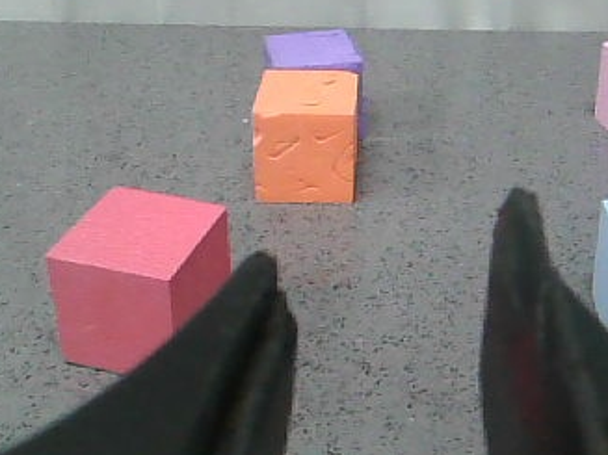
**The point at (51, 8) and the point at (428, 231): which one is nearer to the camera? Answer in a sentence.**
The point at (428, 231) is in front.

**How big is the depth gap between the point at (201, 10) and the point at (2, 110)? (Unit: centimetres) Tell me briefly.**
Approximately 12.4 centimeters.

**What distance is the point at (119, 396) from the camera at? (Unit: centimetres) Answer in a sentence.**
Its depth is about 8.5 centimeters.

**I need the depth offset of the point at (501, 333) relative to the point at (196, 350), please. (Unit: centimetres) Tell me briefly.**
Roughly 2.4 centimeters farther from the camera.

**Using depth, how far is the point at (119, 396) from the point at (428, 231)? (Unit: centimetres) Tell me briefly.**
approx 45.5 centimeters

